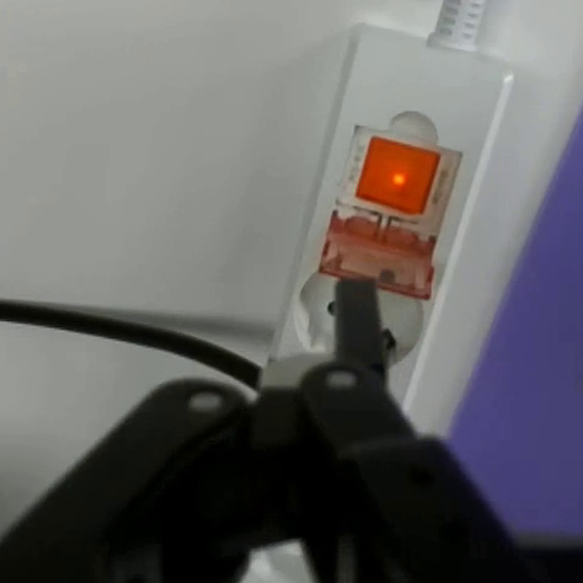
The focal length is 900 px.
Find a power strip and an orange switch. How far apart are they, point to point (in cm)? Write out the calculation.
Power strip: pixel (423, 94), depth ≈ 26.6 cm
Orange switch: pixel (401, 164), depth ≈ 27.3 cm
Difference in the image plane ≈ 2.1 cm
Depth difference = 27.3 - 26.6 = 0.7 cm
Total distance = sqrt(difference in the image plane^2 + depth difference^2) = sqrt(2.1^2 + 0.7^2) = 2.2 cm
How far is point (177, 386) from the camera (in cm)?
12.1
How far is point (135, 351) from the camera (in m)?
0.337
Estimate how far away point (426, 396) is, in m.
0.335
